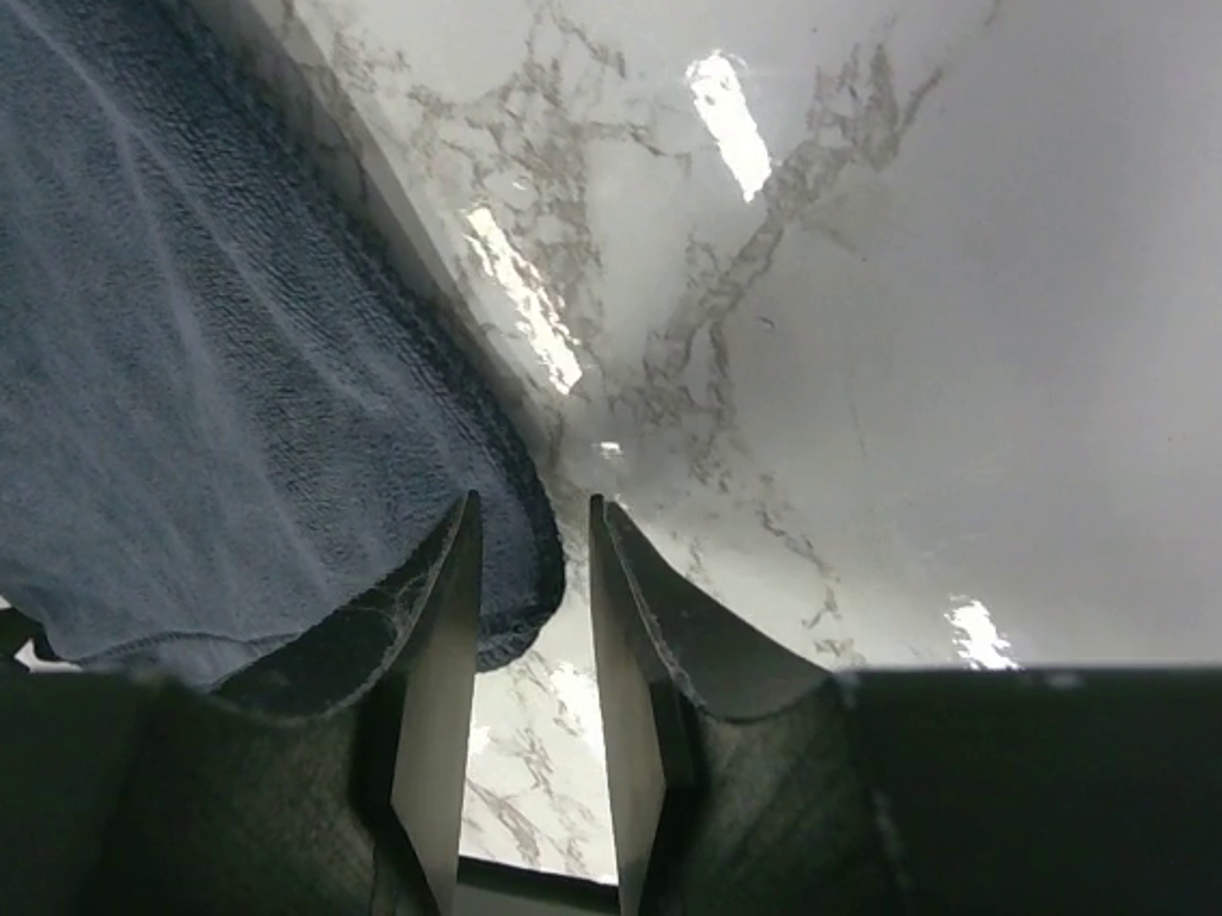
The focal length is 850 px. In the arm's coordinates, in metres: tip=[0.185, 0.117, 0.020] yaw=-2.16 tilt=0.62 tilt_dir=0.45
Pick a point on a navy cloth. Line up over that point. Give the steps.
Navy cloth: pixel (162, 382)
Where the gripper would land: (551, 498)
Error right in the image ≈ -0.110 m
Error up in the image ≈ -0.008 m (measured parallel to the ground, though from here the point appears above the landing spot)
Image right, in the arm's axes = (cos(yaw), sin(yaw)) = (cos(-2.16), sin(-2.16)) = (-0.556, -0.831)
Image up, in the arm's axes = (-sin(yaw), cos(yaw)) = (0.831, -0.556)
Move = error right × image right + error up × image up = -0.110 × (-0.556, -0.831) + (-0.008) × (0.831, -0.556) = (0.055, 0.096) m
Goal = tip + move = (0.185, 0.117) + (0.055, 0.096) = (0.240, 0.213) m
Distance to move = √(0.055² + 0.096²) = 0.111 m
Already lined up (within 0.02 m)? 0.111 ≥ 0.02, so no
